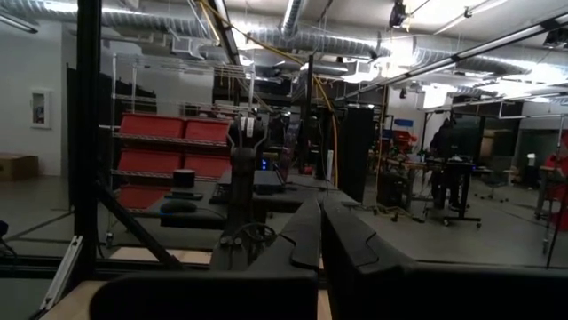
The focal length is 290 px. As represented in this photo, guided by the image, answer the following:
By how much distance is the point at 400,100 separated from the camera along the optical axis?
528.4 centimetres

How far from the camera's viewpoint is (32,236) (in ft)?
8.826

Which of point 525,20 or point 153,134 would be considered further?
point 525,20

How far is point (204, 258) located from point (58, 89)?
210.80 inches

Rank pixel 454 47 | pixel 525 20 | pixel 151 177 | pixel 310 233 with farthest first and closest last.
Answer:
1. pixel 454 47
2. pixel 525 20
3. pixel 151 177
4. pixel 310 233

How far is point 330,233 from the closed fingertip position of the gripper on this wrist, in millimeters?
29

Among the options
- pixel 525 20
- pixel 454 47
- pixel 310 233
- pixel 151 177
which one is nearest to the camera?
pixel 310 233

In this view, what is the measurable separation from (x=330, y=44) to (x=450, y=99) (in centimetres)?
248.2

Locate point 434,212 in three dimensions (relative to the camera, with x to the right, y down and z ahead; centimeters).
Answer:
(227.4, 77.6, 440.7)

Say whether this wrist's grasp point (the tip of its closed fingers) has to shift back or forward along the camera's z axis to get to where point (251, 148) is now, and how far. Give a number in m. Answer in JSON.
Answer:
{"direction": "forward", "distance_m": 0.491}

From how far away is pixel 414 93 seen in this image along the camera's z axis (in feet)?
17.318

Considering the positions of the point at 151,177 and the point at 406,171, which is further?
the point at 406,171

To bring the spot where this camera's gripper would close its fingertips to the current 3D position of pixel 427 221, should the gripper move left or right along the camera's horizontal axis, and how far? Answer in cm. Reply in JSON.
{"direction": "right", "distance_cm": 201.6}

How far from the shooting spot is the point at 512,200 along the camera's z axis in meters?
5.092

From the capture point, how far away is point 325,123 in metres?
1.435

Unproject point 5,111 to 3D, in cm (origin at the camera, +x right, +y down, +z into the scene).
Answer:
(-449.7, -79.7, 458.3)

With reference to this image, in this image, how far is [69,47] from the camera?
15.180 feet

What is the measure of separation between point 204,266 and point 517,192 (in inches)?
242.73

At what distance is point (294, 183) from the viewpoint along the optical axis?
131.0cm

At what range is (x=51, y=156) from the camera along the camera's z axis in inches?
185.14

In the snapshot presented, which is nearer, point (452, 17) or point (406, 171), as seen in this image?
point (452, 17)

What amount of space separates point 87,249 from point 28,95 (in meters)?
5.540

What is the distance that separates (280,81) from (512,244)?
4.141 metres

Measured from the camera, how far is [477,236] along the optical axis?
11.990ft

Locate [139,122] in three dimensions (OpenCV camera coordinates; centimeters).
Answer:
(-129.4, -34.5, 253.5)

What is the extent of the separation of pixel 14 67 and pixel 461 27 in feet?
22.580

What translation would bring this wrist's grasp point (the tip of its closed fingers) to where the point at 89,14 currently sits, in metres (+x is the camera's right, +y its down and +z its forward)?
(-0.422, -0.324, 0.487)
